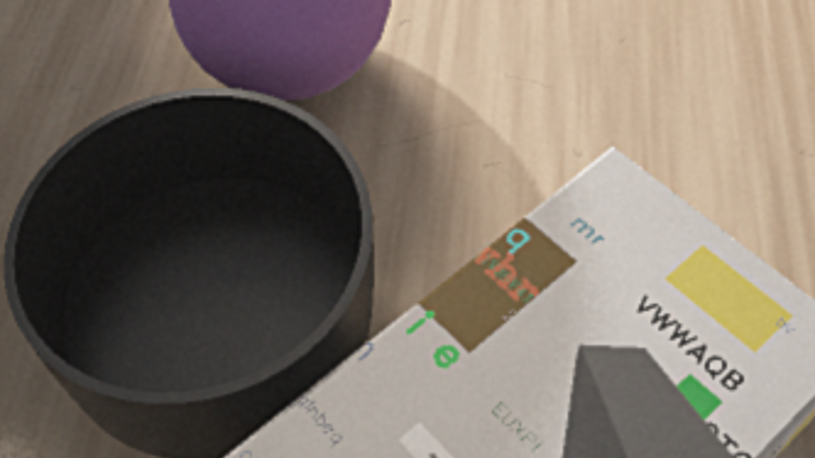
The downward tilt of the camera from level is 57°.
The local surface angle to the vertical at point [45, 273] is 2°.
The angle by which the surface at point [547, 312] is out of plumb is 90°.
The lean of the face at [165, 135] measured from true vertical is 2°.
